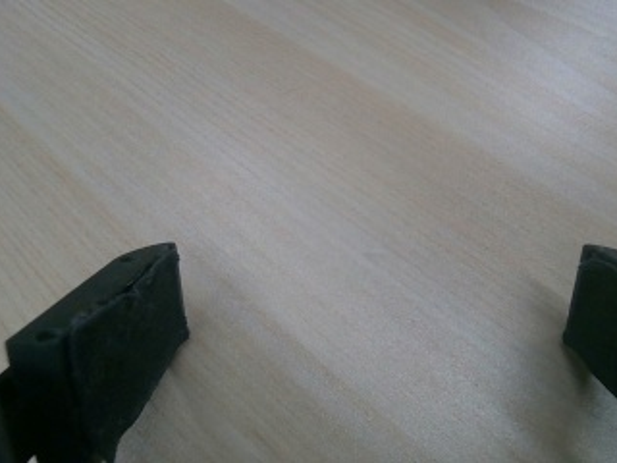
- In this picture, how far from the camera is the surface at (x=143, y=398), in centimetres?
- about 7 cm
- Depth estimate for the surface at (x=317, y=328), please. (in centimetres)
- about 10 cm
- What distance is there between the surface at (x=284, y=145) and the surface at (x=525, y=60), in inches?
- about 3 in
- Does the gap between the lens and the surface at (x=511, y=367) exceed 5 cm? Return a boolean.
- true
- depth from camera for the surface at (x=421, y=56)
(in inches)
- about 5 in
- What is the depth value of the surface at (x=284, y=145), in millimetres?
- about 125 mm
